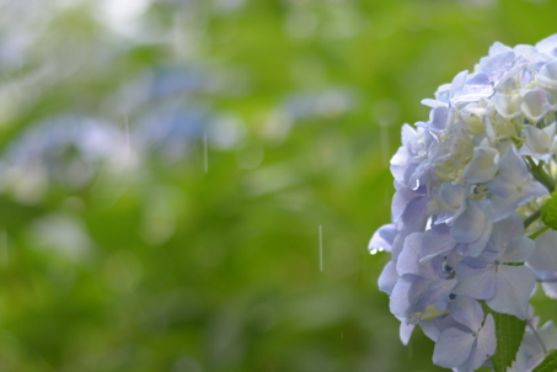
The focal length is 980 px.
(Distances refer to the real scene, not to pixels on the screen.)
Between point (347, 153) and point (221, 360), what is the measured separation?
43 centimetres

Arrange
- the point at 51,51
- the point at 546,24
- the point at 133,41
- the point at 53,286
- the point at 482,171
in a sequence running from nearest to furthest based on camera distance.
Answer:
1. the point at 482,171
2. the point at 546,24
3. the point at 53,286
4. the point at 133,41
5. the point at 51,51

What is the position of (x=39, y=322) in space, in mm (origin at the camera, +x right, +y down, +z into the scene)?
(-442, 257, 1896)

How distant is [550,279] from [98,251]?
1439mm

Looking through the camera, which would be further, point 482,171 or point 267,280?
point 267,280

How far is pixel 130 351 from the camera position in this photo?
1989 mm

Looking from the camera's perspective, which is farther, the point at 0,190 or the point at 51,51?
the point at 51,51

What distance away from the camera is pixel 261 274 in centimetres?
203

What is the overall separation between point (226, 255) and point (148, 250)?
0.15 m

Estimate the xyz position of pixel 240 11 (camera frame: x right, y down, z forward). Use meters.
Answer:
(-0.09, -0.44, 2.60)

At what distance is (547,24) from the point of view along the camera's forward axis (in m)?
1.41

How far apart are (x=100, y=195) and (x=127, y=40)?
3.11 ft

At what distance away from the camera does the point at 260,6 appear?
8.19 ft

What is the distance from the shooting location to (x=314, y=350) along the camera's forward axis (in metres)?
1.87

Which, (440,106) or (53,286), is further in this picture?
(53,286)

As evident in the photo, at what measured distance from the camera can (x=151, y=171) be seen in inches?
81.9

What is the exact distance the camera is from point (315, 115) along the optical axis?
1812 millimetres

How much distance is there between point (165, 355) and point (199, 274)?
0.56ft

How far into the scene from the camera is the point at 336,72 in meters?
1.99

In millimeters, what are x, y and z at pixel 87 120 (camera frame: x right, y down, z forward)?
(-403, -137, 2204)

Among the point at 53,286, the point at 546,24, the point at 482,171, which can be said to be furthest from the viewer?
the point at 53,286

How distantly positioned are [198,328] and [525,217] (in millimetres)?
1315

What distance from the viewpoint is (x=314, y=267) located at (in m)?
2.06
